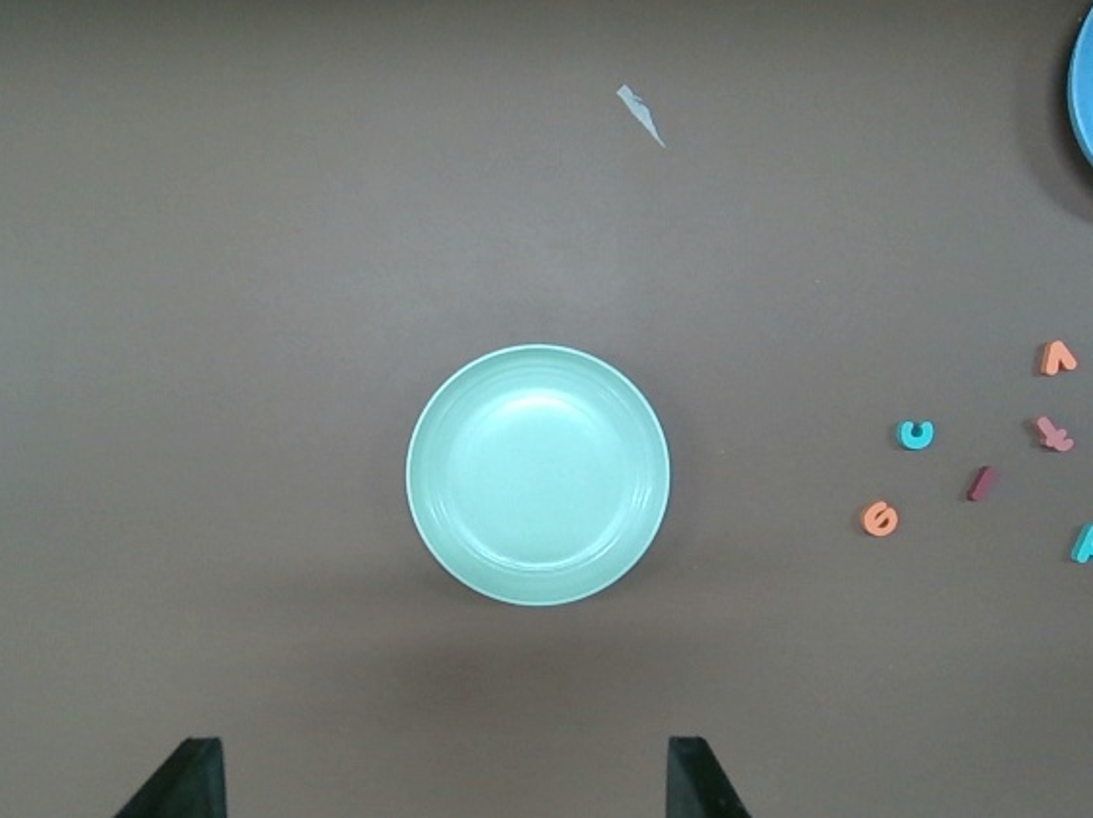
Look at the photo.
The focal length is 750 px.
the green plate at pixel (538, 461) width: 19.6 centimetres.
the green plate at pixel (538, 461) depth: 57.7 centimetres.
